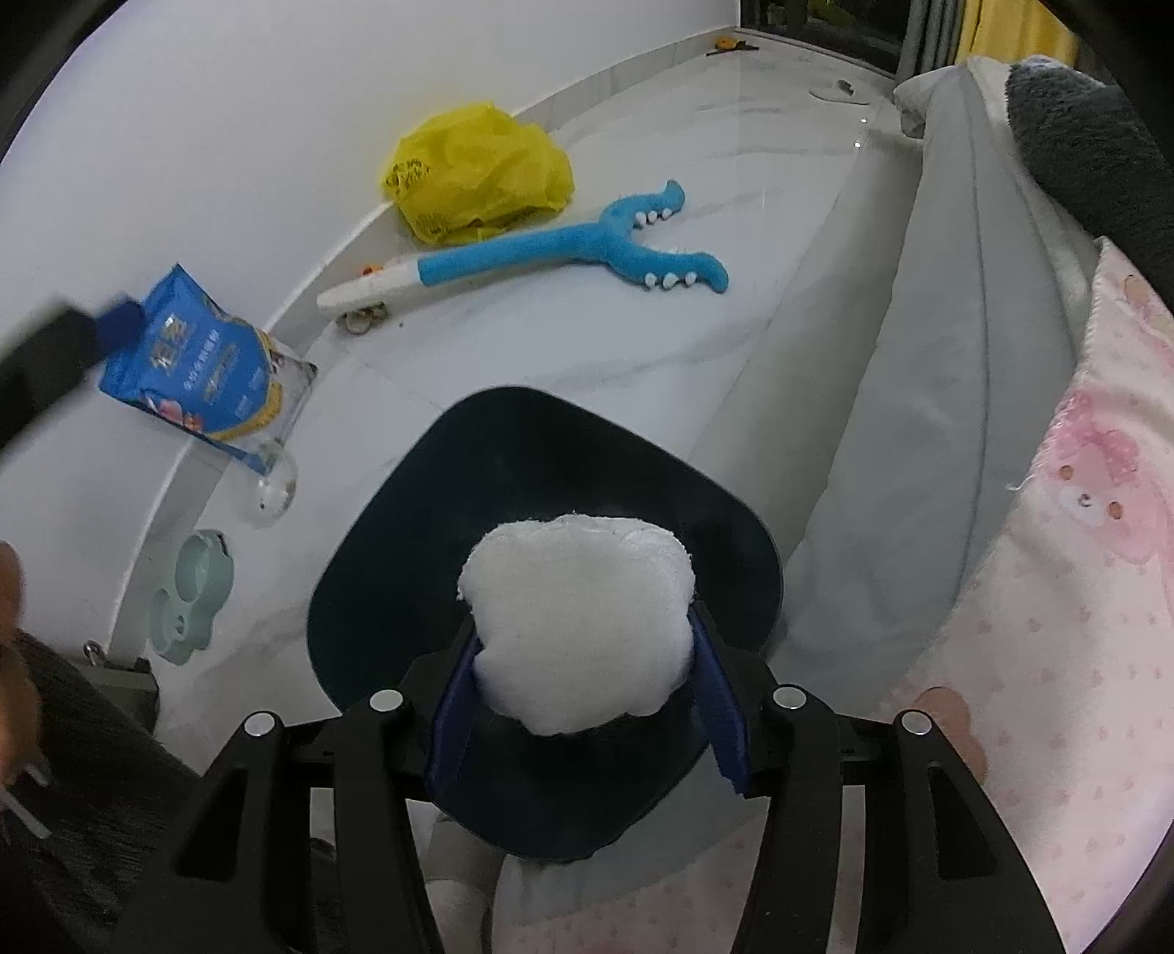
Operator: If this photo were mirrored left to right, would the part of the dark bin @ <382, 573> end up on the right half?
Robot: Yes.
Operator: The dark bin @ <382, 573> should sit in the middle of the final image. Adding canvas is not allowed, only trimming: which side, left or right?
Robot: Right.
